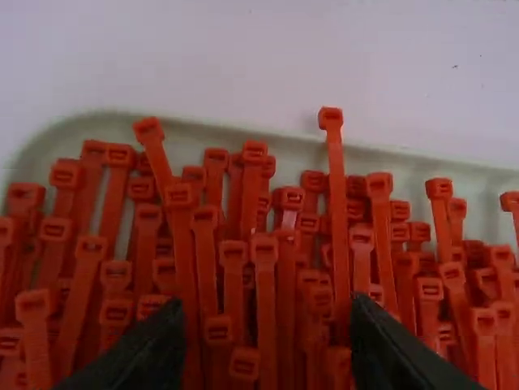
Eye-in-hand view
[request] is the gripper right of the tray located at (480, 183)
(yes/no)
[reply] no
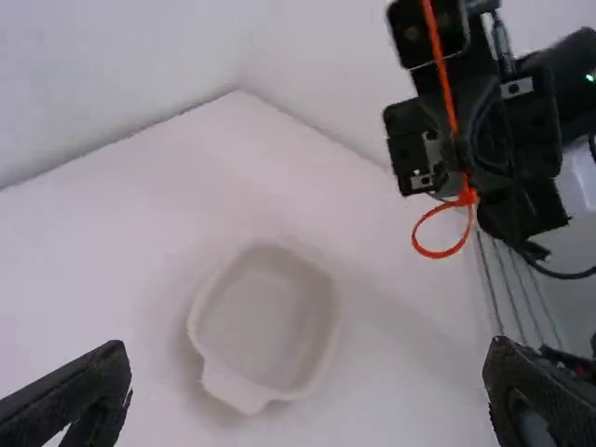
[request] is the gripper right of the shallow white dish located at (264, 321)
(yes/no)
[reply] yes
